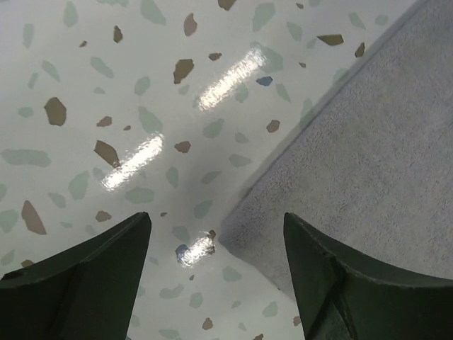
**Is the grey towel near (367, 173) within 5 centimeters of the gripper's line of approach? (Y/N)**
N

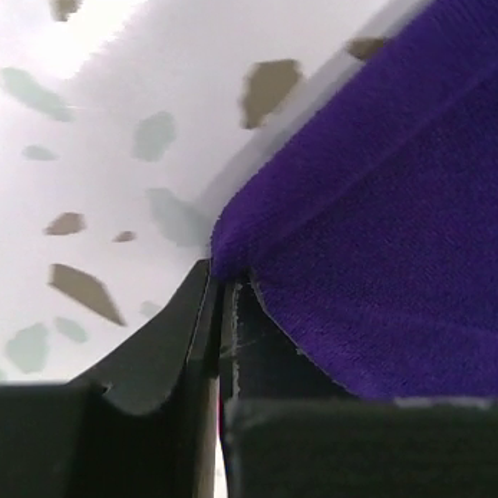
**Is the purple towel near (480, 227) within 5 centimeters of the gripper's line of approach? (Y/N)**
N

